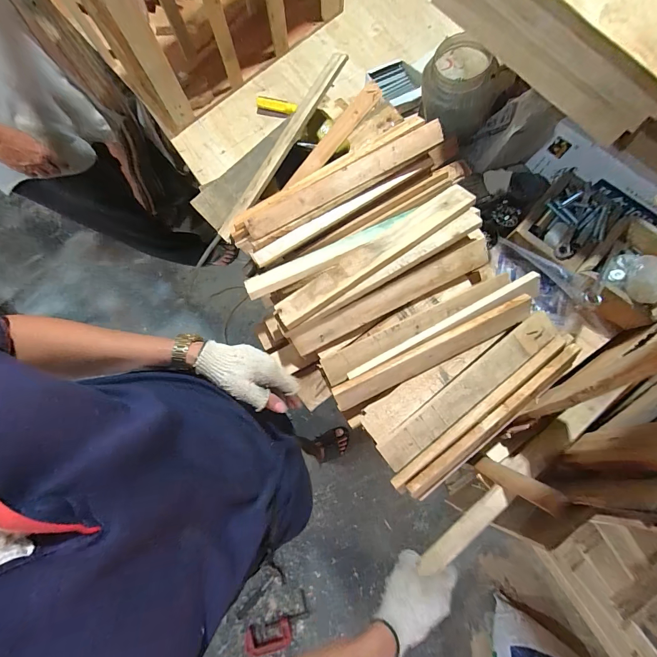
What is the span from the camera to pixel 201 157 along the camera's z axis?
0.73 metres

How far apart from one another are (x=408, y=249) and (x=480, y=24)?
0.35 m

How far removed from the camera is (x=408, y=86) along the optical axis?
0.68 meters

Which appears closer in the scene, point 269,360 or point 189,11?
point 269,360

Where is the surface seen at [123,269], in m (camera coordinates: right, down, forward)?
(-0.936, -0.269, 1.447)

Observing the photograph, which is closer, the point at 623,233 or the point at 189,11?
the point at 623,233

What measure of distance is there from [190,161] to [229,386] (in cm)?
58.3

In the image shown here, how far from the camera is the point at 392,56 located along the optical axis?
73.9cm

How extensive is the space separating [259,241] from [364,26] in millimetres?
619

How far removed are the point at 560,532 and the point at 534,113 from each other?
0.67m

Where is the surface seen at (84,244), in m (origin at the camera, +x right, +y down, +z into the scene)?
(-1.134, -0.388, 1.474)

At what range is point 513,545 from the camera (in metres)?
1.16

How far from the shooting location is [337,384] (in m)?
0.54

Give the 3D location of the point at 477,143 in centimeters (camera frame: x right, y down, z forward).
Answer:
(28.6, -35.6, 61.0)

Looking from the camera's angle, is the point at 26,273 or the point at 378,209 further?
the point at 26,273

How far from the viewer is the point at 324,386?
0.56 metres

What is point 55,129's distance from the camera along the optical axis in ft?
2.52

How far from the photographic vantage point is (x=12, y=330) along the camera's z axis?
0.37m

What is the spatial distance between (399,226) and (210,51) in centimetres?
67.1

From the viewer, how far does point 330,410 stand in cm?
130.6

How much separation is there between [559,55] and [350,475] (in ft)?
4.20

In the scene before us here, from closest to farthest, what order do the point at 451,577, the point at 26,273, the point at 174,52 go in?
the point at 451,577
the point at 174,52
the point at 26,273

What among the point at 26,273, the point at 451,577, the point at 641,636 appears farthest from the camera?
the point at 26,273
